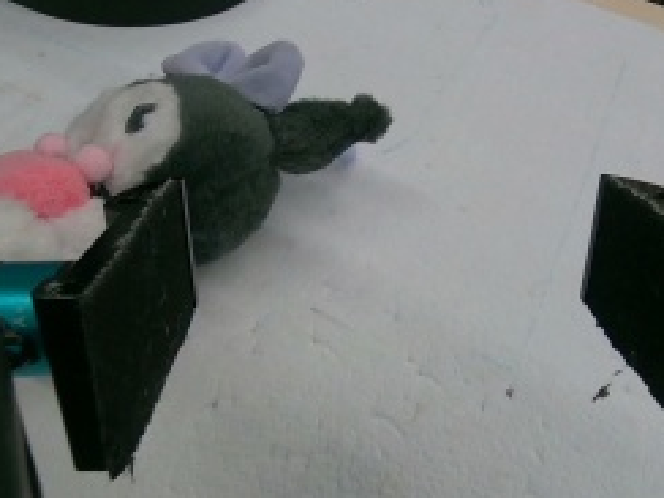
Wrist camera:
Depth order question: does the plush at x=175, y=148 come after the spot at pixel x=436, y=123 going away from the camera? Write 1 for yes and 0 for no.
Answer:
0
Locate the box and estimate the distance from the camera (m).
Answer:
No box in this image
